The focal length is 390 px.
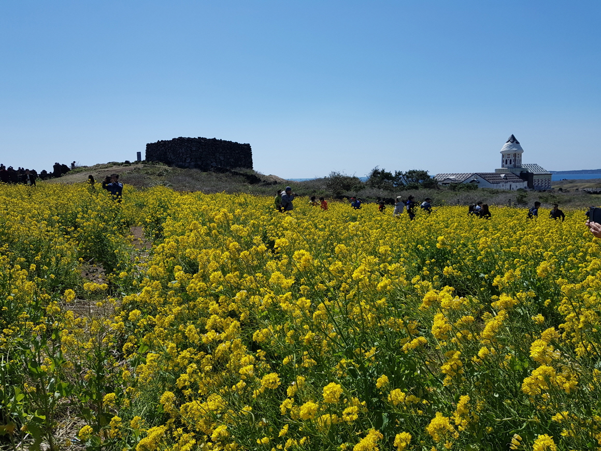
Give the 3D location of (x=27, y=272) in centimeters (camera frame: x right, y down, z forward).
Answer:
(-358, 62, 508)

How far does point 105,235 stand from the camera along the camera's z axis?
7.64 meters

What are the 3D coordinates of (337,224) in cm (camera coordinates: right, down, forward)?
(83, -3, 866)

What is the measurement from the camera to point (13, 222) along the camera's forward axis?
7.48m

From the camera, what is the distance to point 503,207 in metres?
22.5

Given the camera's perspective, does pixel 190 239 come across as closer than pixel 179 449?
No

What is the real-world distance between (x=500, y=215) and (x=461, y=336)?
44.9 ft

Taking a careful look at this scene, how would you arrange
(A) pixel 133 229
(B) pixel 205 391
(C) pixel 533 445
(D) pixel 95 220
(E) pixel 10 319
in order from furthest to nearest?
(A) pixel 133 229 > (D) pixel 95 220 > (E) pixel 10 319 > (B) pixel 205 391 > (C) pixel 533 445

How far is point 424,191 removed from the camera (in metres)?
33.2

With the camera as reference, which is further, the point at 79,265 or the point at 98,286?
the point at 79,265

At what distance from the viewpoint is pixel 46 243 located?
649cm

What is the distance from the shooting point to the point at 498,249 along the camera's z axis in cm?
609

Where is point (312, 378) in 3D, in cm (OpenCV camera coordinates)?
(7, 94, 238)

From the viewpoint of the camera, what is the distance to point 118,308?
4.41 metres

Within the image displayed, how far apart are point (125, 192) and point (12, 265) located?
1153 cm

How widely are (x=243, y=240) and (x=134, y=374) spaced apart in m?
2.61

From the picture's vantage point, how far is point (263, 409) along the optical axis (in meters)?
2.41

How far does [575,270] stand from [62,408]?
571 cm

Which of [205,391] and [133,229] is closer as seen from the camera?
[205,391]

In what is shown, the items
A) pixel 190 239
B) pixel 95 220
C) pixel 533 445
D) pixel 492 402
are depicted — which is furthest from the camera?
pixel 95 220

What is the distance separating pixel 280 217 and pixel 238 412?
6.91 metres

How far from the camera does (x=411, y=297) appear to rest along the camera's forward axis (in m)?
2.79

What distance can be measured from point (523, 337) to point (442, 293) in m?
0.65
